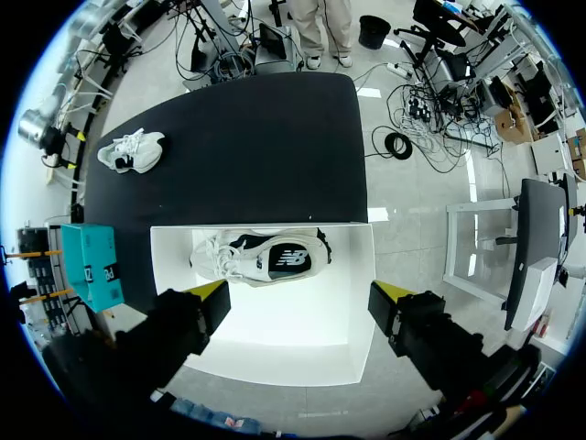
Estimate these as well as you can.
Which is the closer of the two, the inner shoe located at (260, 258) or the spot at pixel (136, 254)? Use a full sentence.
Looking at the inner shoe located at (260, 258) and the spot at pixel (136, 254), what sits nearer the lens is the inner shoe located at (260, 258).

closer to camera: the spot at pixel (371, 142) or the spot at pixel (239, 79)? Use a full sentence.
Between the spot at pixel (371, 142) and the spot at pixel (239, 79), the lens is nearest to the spot at pixel (239, 79).

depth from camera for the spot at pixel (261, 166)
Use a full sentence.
In this image, the depth of the spot at pixel (261, 166) is roughly 16.0in.

